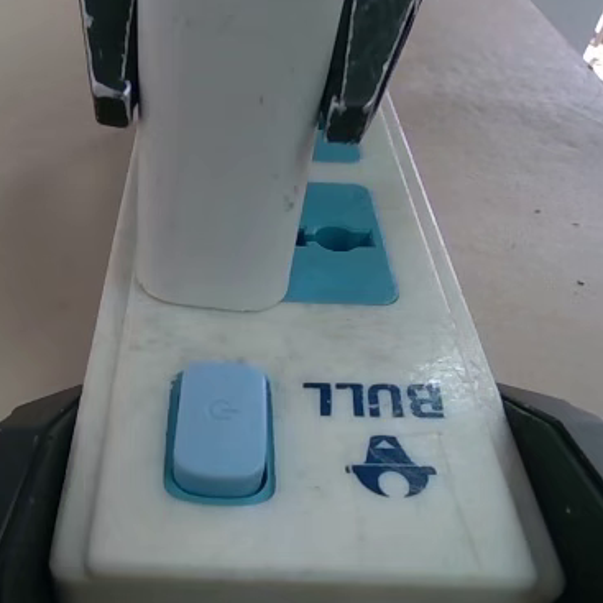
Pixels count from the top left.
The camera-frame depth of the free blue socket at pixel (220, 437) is 3 inches.
